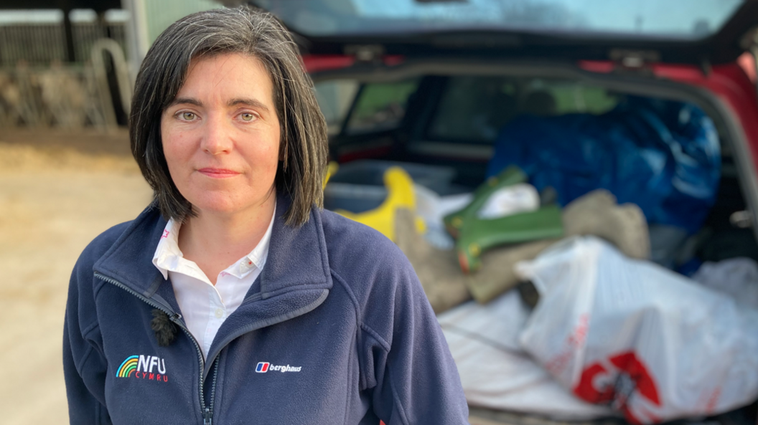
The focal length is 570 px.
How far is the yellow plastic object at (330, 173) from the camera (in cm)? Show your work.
Edge pixels: (337, 163), (322, 187)
True size ≈ 17.5 cm
Size in the image = √((337 − 322)² + (187 − 163)²) = 28 px
Distance from the camera = focal length × true size / size in the image = 570 × 17.5 / 28 = 356.2 cm
